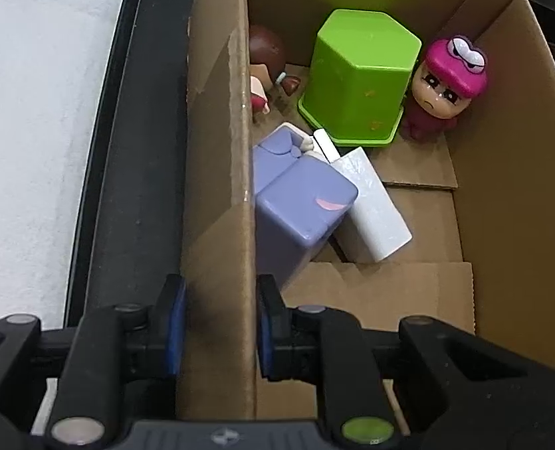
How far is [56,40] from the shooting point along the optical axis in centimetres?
24.0

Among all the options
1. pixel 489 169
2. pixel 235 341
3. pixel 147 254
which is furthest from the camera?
pixel 489 169

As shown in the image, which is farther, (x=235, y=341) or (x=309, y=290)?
(x=309, y=290)

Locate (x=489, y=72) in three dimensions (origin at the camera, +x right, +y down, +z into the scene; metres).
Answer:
(0.116, -0.079, 0.241)

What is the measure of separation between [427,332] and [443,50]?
179mm

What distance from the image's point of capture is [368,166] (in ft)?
0.696

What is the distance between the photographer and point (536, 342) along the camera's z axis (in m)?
0.202

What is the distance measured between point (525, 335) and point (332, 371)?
0.172 meters

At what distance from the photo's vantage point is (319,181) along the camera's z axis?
192 millimetres

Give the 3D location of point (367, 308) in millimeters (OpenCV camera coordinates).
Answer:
(42, 39, 227)

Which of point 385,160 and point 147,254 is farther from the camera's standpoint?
point 385,160

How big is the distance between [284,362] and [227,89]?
82mm

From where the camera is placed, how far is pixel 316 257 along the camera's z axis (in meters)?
0.231

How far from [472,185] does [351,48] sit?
10.2cm

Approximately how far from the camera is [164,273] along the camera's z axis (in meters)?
0.213

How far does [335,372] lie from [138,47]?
0.740ft

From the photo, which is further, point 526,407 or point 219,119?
point 219,119

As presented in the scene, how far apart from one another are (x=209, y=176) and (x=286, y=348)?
7.0cm

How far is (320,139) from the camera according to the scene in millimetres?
208

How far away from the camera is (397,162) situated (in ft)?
0.863

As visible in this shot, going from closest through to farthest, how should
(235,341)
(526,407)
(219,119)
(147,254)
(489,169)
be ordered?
(526,407) → (235,341) → (219,119) → (147,254) → (489,169)

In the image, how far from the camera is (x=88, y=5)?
0.833 ft

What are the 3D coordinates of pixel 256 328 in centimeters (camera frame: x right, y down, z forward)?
(-0.5, 2.5, 11.6)
